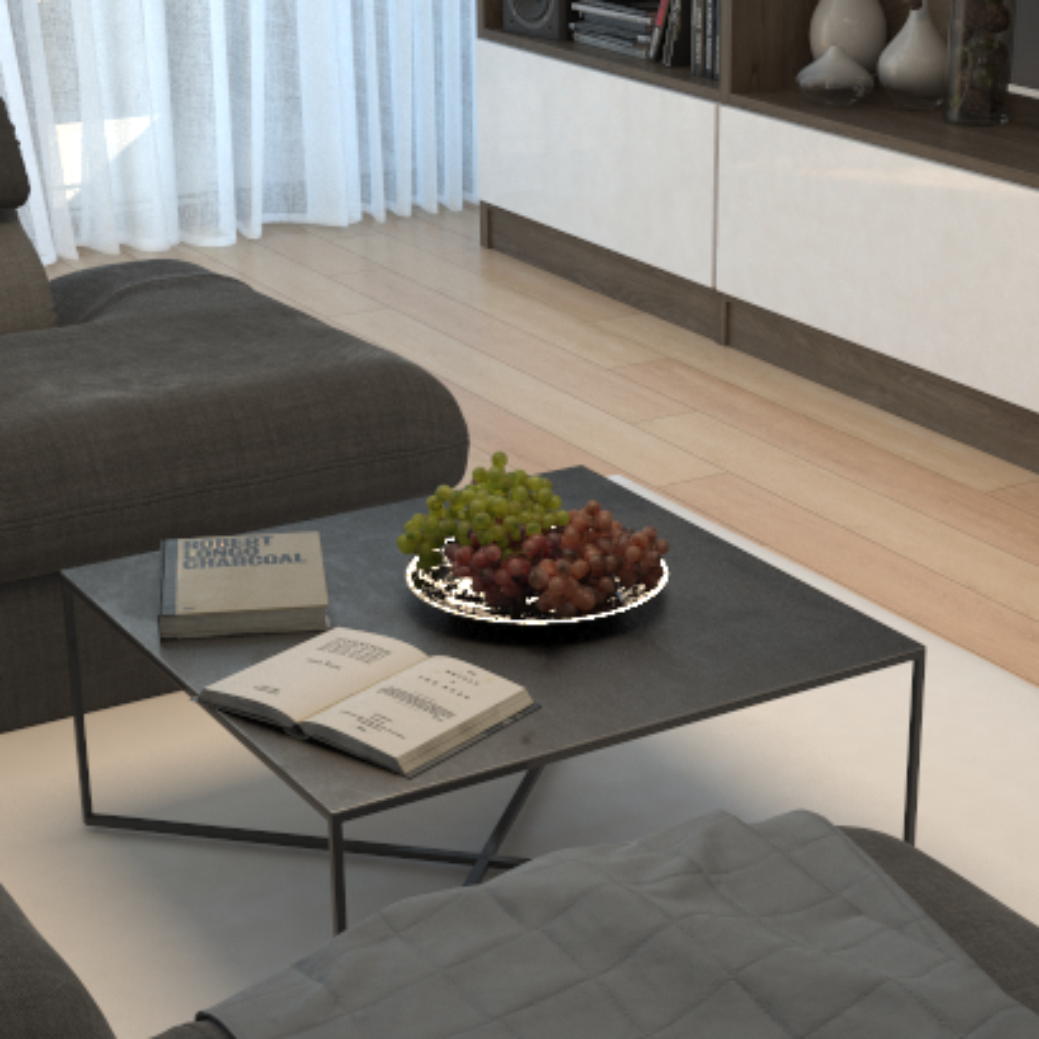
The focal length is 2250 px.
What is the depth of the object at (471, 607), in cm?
252.8
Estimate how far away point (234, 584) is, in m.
2.490
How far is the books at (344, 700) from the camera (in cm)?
225.1
